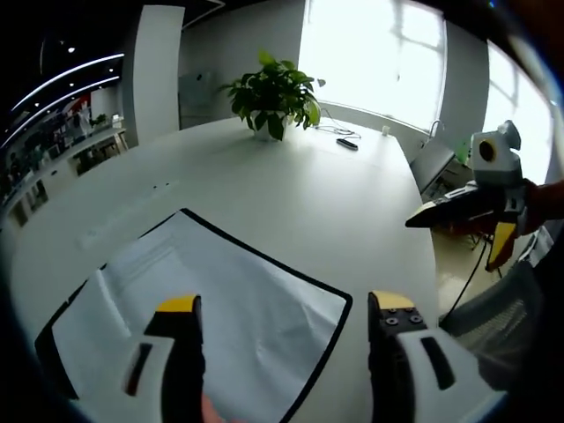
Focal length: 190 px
depth of the spot at pixel <213, 189> relative to the spot at pixel <228, 266>, how much more
Reply in plain English.
Answer:
Depth difference is 16.0 centimetres.
Distance of the spot at pixel <228, 266> relative to the spot at pixel <329, 219>? Reply in plain English.
Answer:
Somewhere around 19.4 centimetres.
How much more distant from the viewpoint is the spot at pixel <329, 219> than the spot at pixel <215, 265>? Reply in plain English.
Answer:
Looks like 11.1 centimetres.
Tell me the distance from the camera to the spot at pixel <364, 219>. Reply in plain English.
Answer:
I'd estimate 33.6 centimetres.
Estimate the real-world distance between the spot at pixel <215, 265> and the spot at pixel <213, 189>. Reply in plain English.
Answer:
About 20.8 centimetres apart.
